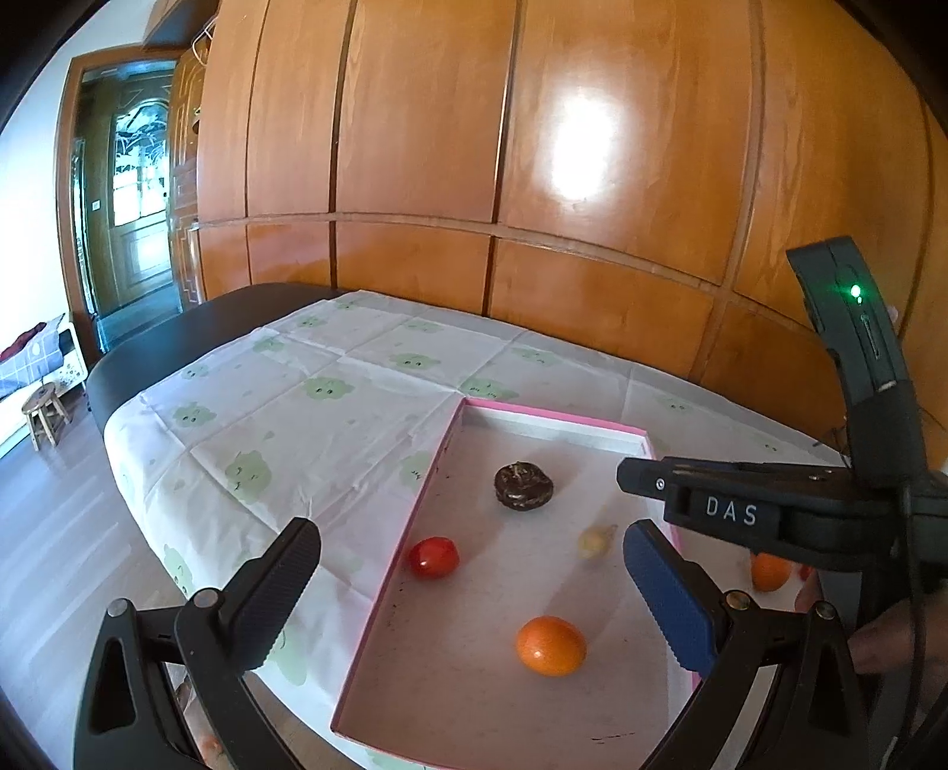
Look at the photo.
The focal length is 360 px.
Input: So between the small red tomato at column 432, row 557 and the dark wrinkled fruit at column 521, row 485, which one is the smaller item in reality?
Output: The small red tomato.
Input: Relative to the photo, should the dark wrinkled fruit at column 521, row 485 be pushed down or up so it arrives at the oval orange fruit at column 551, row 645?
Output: Down.
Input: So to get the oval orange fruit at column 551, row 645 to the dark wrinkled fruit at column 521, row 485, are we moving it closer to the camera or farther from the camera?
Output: Farther.
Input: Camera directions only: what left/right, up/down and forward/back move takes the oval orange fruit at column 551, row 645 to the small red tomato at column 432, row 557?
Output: Left: 0.065 m / up: 0.032 m / forward: 0.053 m.
